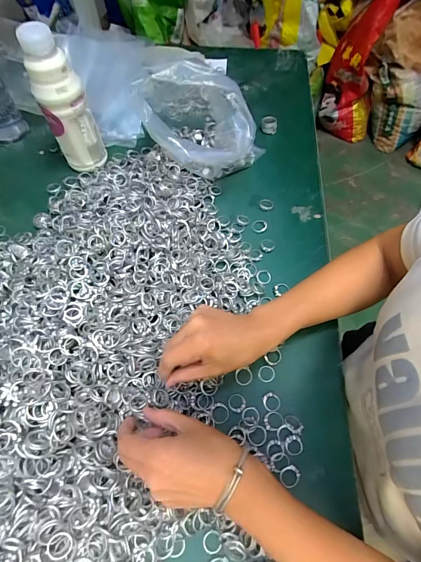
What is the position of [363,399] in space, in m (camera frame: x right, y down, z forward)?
(0.145, 0.112, 0.296)

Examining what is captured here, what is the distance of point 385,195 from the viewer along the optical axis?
4.887 feet

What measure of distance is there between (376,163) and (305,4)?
76.8 centimetres

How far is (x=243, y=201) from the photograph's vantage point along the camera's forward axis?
21.11 inches

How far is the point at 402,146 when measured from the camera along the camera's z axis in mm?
1646

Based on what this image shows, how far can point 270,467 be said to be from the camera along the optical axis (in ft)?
1.133

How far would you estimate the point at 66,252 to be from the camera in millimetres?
431

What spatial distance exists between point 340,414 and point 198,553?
0.683ft

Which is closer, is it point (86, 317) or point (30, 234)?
point (86, 317)

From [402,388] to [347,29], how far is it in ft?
5.782

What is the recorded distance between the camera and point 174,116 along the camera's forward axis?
639 mm

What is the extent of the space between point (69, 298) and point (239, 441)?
0.841 ft

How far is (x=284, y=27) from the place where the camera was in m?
1.332

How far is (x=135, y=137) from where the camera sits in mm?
613

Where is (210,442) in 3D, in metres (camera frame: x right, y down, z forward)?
(0.000, 0.138, 0.272)

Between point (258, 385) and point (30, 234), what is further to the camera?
point (30, 234)

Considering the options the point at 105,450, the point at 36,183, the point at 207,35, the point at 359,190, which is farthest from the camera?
the point at 359,190

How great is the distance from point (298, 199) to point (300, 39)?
1.221 m

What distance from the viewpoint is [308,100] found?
639mm

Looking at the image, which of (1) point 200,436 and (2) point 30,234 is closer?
(1) point 200,436

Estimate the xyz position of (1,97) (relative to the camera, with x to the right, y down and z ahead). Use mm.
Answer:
(-336, -295, 554)

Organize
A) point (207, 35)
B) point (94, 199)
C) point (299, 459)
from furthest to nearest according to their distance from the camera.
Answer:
point (207, 35) > point (94, 199) > point (299, 459)

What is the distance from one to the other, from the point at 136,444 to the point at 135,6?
5.563 feet
